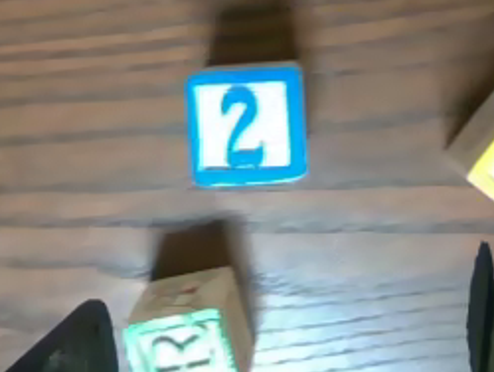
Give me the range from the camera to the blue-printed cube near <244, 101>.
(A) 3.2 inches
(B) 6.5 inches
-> B
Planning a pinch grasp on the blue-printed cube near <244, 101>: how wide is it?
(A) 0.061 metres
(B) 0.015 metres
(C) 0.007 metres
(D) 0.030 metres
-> D
